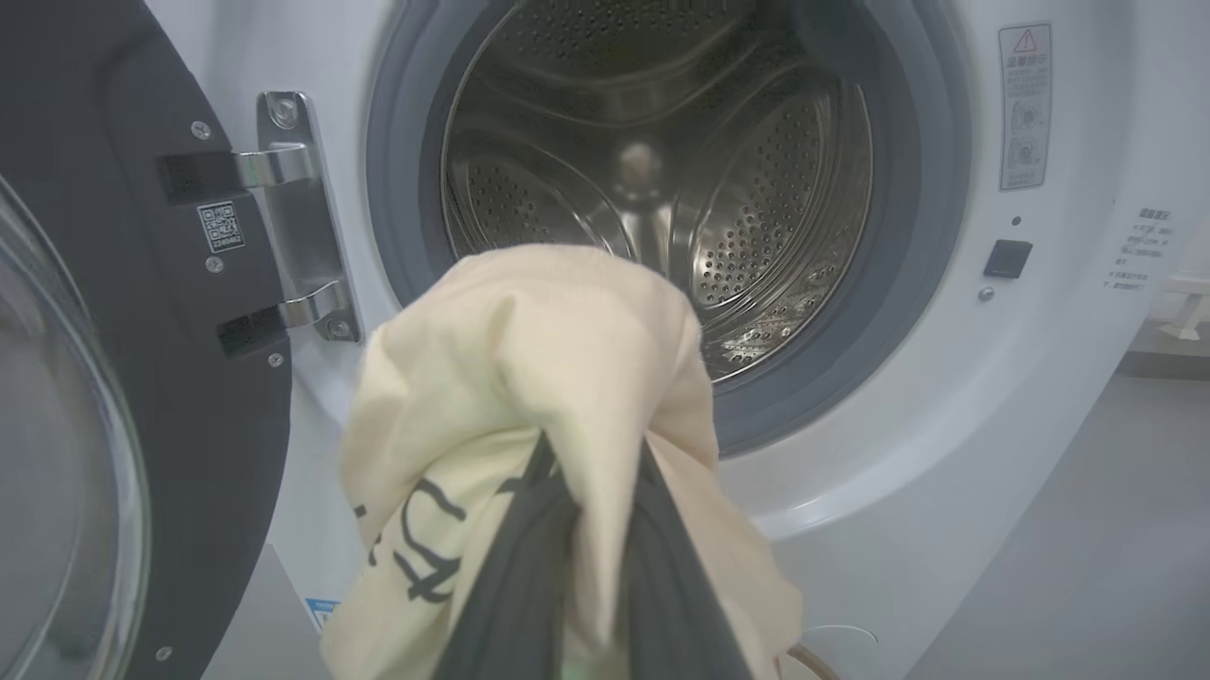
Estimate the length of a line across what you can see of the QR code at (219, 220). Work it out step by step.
Physical size ≈ 2.0 cm
Edge pixels: (214, 204), (228, 249)
Size in pixels = √((228 − 214)² + (249 − 204)²) = 47 px
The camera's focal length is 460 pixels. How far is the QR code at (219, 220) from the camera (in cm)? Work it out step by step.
Depth = focal length × physical size / size in pixels = 460 × 2.0 / 47 = 19.6 cm
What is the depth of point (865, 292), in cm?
29.0
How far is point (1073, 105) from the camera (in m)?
0.222
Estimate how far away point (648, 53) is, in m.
0.521
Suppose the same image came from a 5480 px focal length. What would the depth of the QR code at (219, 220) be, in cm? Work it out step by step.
Depth = focal length × physical size / size in pixels = 5480 × 2.0 / 47 = 233.2 cm
